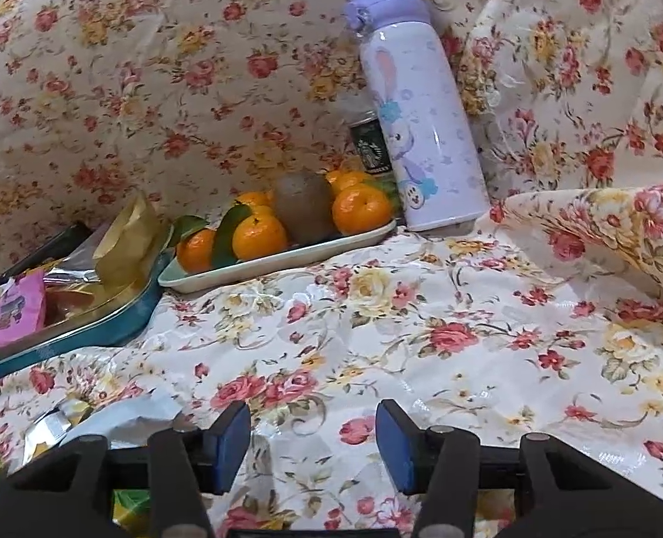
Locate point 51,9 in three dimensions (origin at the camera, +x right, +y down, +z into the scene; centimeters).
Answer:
(-25.8, -25.3, 29.4)

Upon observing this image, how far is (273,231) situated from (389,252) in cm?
8.8

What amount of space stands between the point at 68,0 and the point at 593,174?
0.45 m

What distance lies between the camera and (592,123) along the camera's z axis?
20.9cm

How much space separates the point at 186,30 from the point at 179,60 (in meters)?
0.03

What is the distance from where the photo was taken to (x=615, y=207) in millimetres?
148

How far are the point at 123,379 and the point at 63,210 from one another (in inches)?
10.97

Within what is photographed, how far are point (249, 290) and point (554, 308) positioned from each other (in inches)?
7.33

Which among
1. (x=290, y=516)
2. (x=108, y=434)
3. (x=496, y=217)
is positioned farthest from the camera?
(x=496, y=217)

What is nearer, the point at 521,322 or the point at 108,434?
the point at 108,434

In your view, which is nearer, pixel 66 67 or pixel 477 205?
pixel 477 205

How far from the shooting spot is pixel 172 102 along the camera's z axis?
1.201 feet

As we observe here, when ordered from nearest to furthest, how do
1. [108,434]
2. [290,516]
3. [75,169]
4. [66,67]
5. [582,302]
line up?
1. [290,516]
2. [108,434]
3. [582,302]
4. [66,67]
5. [75,169]

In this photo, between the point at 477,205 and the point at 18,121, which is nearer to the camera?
the point at 477,205

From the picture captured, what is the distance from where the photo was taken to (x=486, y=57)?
11.84 inches

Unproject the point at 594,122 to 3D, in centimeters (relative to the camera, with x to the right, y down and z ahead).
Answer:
(14.9, -8.6, 20.7)

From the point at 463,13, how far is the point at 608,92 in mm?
171

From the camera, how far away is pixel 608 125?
19.4 cm

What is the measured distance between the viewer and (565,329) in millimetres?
179

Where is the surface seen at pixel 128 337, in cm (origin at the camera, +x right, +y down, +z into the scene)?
(-14.7, 4.8, 28.9)

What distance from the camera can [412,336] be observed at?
0.21 meters

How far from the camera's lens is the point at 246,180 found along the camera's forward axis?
1.415 feet

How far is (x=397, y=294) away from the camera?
0.24m
